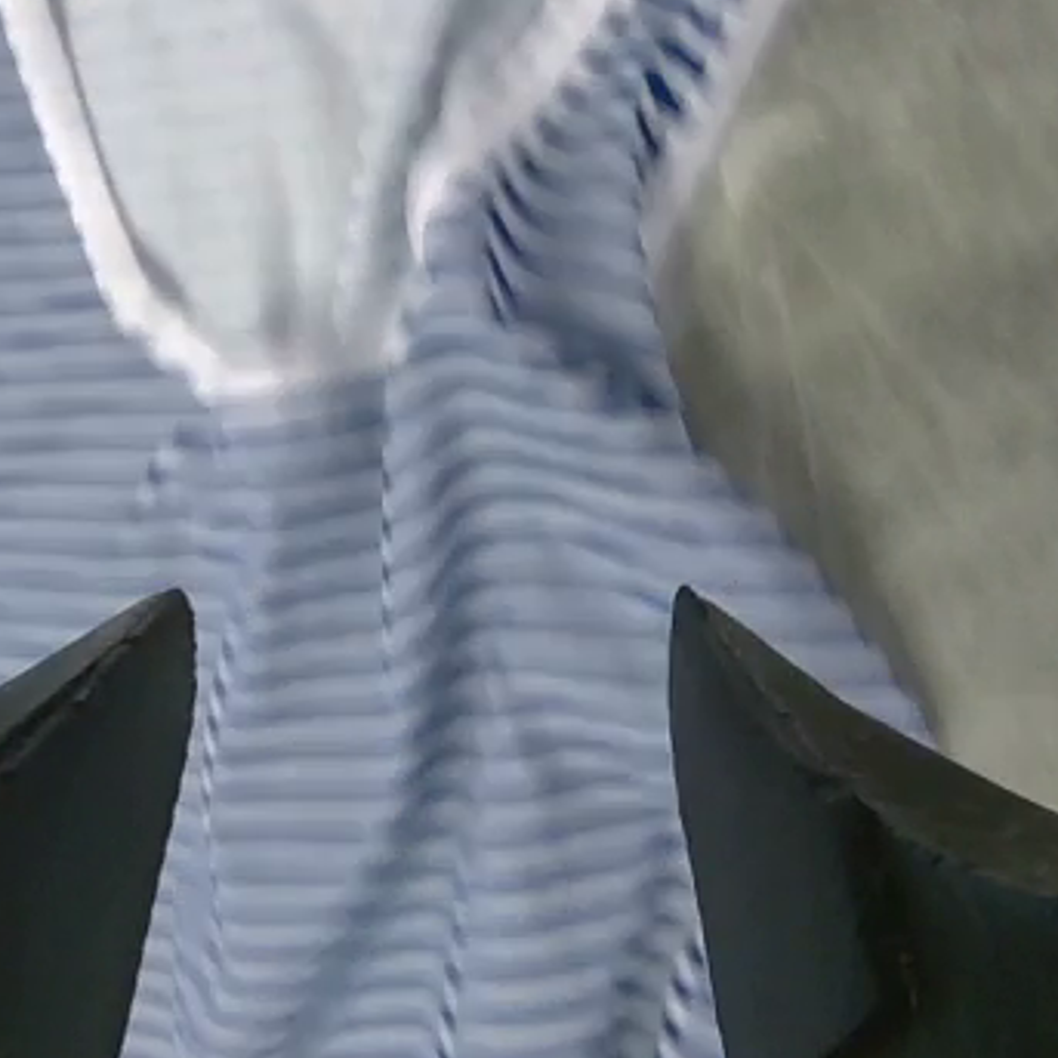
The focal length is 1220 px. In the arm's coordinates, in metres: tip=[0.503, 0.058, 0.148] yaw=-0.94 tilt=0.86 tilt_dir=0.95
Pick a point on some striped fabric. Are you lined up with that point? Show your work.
Striped fabric: at (427, 1004)
Going straight down, the gripper lands at: (653, 519)
Error right in the picture ≈ -0.056 m
Error up in the picture ≈ -0.124 m
Picture right, in the arm's axes = (cos(yaw), sin(yaw)) = (cos(-0.94), sin(-0.94)) = (0.590, -0.808)
Picture up, in the arm's axes = (-sin(yaw), cos(yaw)) = (0.808, 0.590)
Move = error right × picture right + error up × picture up = -0.056 × (0.590, -0.808) + (-0.124) × (0.808, 0.590) = (-0.133, -0.028) m
Goal = tip + move = (0.503, 0.058) + (-0.133, -0.028) = (0.370, 0.030) m
Distance to move = √((-0.133)² + (-0.028)²) = 0.136 m
Lined up (within 0.02 m)? 0.136 ≥ 0.02, so no
